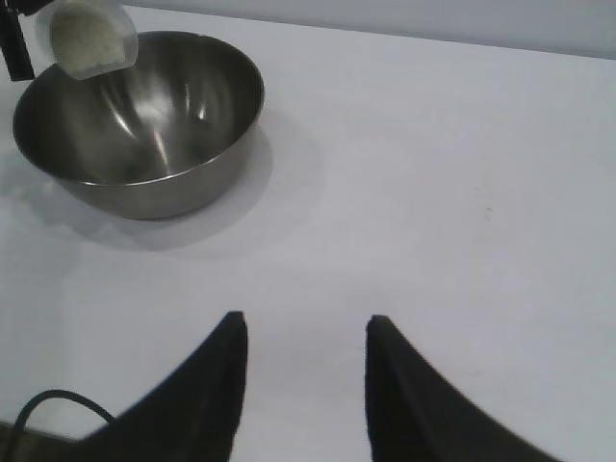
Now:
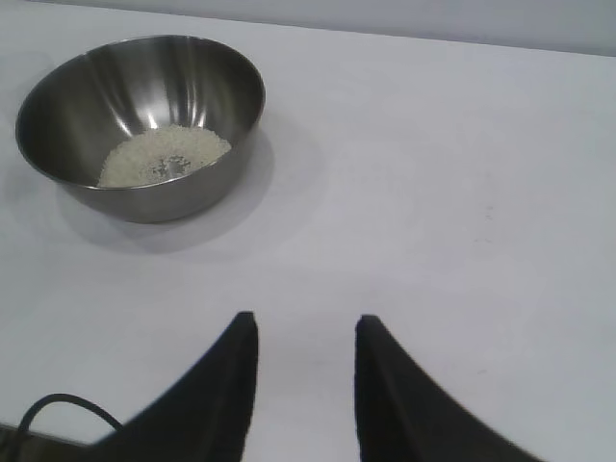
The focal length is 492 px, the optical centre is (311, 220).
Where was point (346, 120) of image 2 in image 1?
[346, 120]
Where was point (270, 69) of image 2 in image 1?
[271, 68]
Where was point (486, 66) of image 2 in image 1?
[487, 67]
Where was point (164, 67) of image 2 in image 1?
[163, 64]
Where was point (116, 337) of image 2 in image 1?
[111, 334]
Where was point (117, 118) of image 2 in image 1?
[116, 115]
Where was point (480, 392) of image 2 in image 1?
[476, 393]
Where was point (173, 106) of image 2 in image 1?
[173, 104]
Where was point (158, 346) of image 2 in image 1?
[153, 343]
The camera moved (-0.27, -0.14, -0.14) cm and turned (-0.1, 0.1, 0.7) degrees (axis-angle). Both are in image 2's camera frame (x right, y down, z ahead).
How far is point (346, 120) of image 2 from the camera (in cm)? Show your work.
Match in image 1: (346, 120)
Lens distortion: small
Corrected for the turn = (346, 120) rotated by (0.1, -0.1, -0.7) degrees = (344, 119)
Disparity in x = 344 − 346 = -2 px, too small to triangulate
Estimated depth ≈ 52.4 cm
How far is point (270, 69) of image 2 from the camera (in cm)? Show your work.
Match in image 1: (271, 68)
Lens distortion: small
Corrected for the turn = (271, 68) rotated by (0.1, -0.1, -0.7) degrees = (268, 68)
Disparity in x = 268 − 270 = -2 px, too small to triangulate
Estimated depth ≈ 59.5 cm
